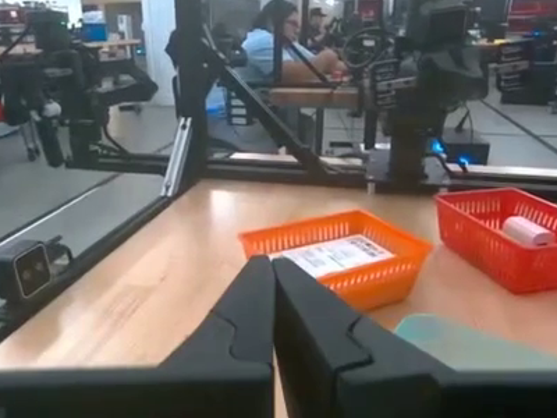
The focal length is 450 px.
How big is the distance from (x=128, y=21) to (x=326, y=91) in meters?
3.183

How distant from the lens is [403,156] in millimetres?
736

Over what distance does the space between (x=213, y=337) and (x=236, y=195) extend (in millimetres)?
662

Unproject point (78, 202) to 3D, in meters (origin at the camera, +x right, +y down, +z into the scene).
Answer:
(-1.241, -0.039, 2.705)

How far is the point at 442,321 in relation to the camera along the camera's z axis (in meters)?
0.306

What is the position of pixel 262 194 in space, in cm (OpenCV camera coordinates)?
(-2.7, -2.4, 73.2)

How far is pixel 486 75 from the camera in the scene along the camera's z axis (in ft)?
1.697

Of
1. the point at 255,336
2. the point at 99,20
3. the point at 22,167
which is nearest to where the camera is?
the point at 255,336

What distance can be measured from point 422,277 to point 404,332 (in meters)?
0.205

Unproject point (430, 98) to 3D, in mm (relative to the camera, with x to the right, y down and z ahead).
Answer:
(179, -131, 554)

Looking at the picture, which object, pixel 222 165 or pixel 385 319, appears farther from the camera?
pixel 222 165

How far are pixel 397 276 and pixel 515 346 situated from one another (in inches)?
5.39

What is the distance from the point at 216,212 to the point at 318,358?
1.952 feet

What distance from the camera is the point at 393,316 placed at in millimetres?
421

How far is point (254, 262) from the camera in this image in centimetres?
9.9

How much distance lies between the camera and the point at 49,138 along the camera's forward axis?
72.7 centimetres

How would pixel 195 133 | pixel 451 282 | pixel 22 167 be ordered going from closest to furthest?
pixel 451 282
pixel 195 133
pixel 22 167

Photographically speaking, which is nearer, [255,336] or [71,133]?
[255,336]

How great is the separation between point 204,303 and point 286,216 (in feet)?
0.784

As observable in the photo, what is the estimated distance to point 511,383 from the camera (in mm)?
38

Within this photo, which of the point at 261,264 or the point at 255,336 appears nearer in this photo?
the point at 255,336

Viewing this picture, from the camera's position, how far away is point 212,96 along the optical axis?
779 mm

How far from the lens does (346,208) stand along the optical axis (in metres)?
0.676
